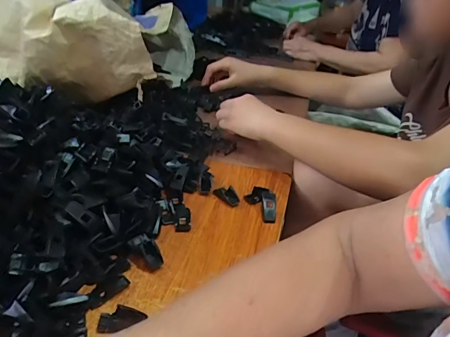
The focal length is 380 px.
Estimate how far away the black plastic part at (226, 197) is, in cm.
51.9
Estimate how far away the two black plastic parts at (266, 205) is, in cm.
50.7
